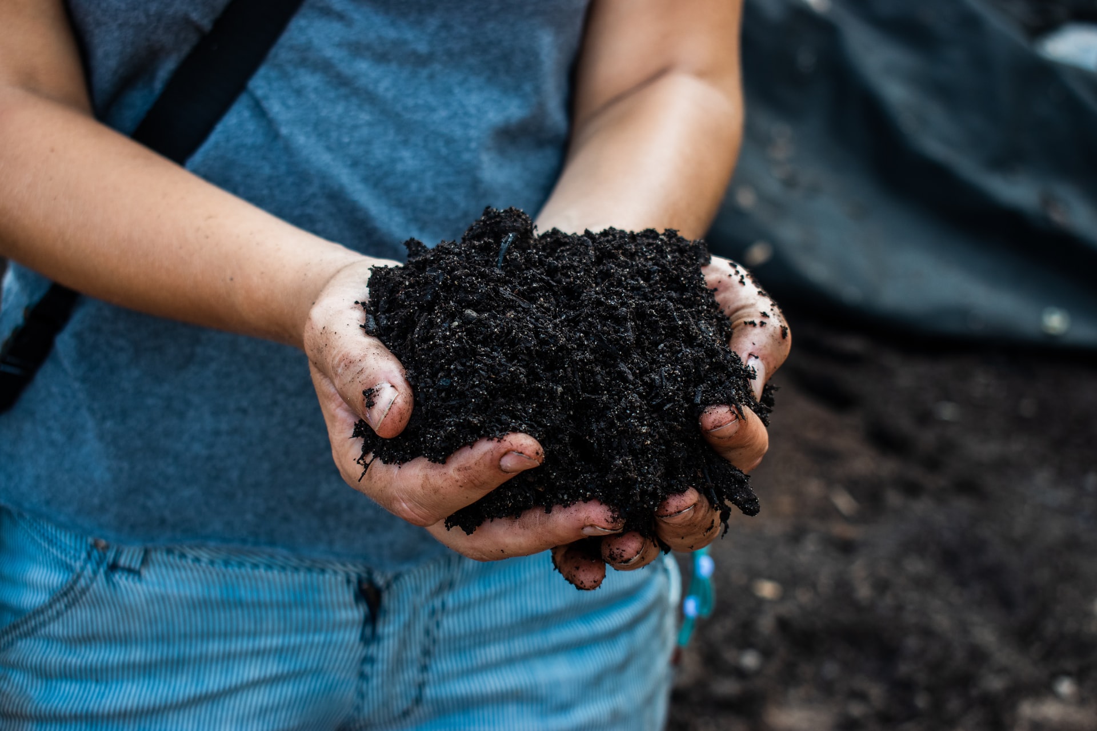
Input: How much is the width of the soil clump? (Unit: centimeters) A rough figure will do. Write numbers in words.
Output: seventeen centimetres
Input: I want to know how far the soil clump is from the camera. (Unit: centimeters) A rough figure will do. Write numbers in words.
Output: thirty-seven centimetres
